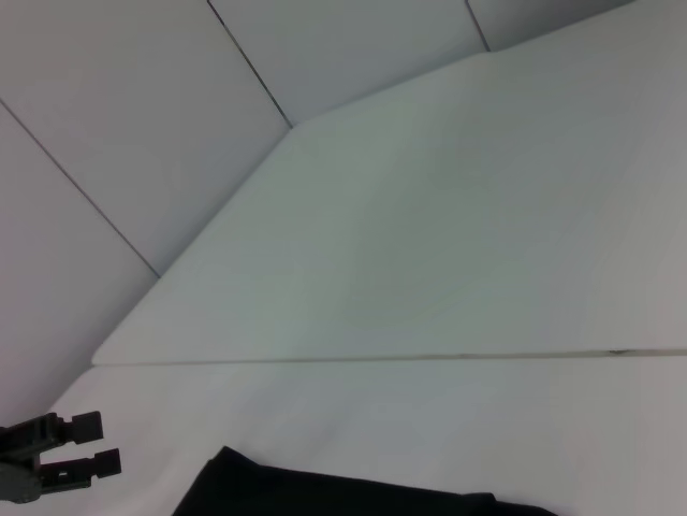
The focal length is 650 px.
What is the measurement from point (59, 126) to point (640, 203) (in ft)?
2.482

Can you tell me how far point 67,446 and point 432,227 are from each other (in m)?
0.464

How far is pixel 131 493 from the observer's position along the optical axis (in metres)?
0.582

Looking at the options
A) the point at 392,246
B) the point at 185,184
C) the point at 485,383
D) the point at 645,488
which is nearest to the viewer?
the point at 645,488

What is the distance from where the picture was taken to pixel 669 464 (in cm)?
33.7

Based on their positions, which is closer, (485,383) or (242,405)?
(485,383)

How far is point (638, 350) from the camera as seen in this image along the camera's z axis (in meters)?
0.404

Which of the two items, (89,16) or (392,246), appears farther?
(89,16)

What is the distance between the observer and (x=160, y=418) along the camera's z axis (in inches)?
25.86

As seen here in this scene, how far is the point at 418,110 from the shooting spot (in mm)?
941

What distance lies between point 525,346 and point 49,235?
698 mm

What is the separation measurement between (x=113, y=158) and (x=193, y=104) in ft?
0.562

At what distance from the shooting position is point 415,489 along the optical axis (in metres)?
0.412

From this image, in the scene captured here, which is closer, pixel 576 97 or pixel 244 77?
pixel 576 97

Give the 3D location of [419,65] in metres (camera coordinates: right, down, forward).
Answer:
(0.108, -0.305, 1.022)

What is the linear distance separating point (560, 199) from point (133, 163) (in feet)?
2.178

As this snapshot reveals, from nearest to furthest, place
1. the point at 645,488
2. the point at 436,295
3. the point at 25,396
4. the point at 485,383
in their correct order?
the point at 645,488
the point at 485,383
the point at 436,295
the point at 25,396

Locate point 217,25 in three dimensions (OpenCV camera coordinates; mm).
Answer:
(-221, -391, 1093)

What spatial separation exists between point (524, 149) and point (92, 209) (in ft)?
2.005

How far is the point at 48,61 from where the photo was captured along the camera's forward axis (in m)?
0.898

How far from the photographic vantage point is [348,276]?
2.202ft

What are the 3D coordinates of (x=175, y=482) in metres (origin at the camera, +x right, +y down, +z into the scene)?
(-0.148, 0.189, 0.559)

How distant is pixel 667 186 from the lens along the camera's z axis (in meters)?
0.508
